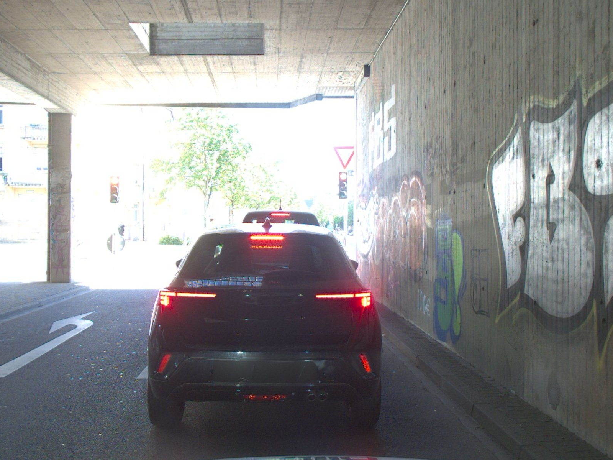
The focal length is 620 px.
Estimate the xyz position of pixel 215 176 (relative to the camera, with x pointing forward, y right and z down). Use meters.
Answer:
(58.68, -8.64, -4.86)

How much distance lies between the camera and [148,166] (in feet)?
200

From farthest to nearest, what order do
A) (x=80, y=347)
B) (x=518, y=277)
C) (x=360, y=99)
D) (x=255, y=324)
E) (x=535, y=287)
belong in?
(x=360, y=99) > (x=80, y=347) > (x=518, y=277) > (x=535, y=287) > (x=255, y=324)

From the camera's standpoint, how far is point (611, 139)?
407cm

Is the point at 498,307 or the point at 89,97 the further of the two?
the point at 89,97

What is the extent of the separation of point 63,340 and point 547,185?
20.4 feet

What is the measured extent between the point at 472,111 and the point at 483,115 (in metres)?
0.31

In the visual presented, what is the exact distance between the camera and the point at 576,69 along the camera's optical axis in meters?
4.55

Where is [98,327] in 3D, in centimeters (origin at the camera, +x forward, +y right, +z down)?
(919, -310, 139)

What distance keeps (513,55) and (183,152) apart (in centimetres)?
5301

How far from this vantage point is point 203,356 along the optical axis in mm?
4490

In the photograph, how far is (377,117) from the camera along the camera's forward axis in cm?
1277

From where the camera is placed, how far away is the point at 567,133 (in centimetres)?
469

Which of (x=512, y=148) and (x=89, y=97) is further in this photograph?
(x=89, y=97)

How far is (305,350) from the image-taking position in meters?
4.19

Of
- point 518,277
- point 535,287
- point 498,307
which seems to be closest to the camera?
point 535,287

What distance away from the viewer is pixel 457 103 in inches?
293

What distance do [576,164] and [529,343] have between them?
1.58 meters

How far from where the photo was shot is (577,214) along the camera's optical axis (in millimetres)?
4516

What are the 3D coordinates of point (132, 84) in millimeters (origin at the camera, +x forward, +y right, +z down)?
(14941, -4230, -3355)

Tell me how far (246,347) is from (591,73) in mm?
2999

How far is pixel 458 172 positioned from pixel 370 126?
652 centimetres
